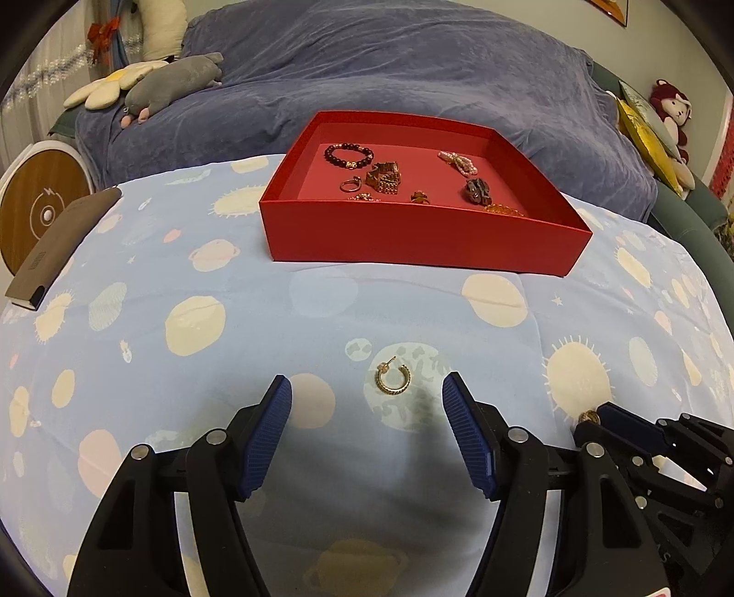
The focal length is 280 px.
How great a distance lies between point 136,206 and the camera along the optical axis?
24.1 centimetres

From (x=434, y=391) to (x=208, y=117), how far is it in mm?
864

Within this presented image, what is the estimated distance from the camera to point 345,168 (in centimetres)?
28.5

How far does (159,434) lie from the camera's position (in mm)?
110

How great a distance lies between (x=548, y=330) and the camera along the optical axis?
168mm

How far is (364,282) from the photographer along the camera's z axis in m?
0.181

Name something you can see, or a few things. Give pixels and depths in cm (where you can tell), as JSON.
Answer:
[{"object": "planet-print sheet", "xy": [230, 285], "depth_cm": 17.5}, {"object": "gold hoop earring", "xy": [392, 377]}, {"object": "thin ring", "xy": [351, 185]}]

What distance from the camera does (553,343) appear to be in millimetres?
161

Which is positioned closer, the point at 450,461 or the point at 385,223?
the point at 450,461

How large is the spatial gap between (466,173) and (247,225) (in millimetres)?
244

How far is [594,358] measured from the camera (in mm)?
154

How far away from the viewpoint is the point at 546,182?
0.214 metres

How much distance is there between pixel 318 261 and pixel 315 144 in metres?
0.202

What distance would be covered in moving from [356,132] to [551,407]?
362mm

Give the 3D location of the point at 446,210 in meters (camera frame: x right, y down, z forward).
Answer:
(0.046, -0.058, 0.157)

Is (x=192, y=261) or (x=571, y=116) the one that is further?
(x=571, y=116)

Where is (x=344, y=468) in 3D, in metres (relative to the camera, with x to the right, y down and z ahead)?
(-0.011, 0.072, 0.114)

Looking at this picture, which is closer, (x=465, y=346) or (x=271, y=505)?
(x=271, y=505)
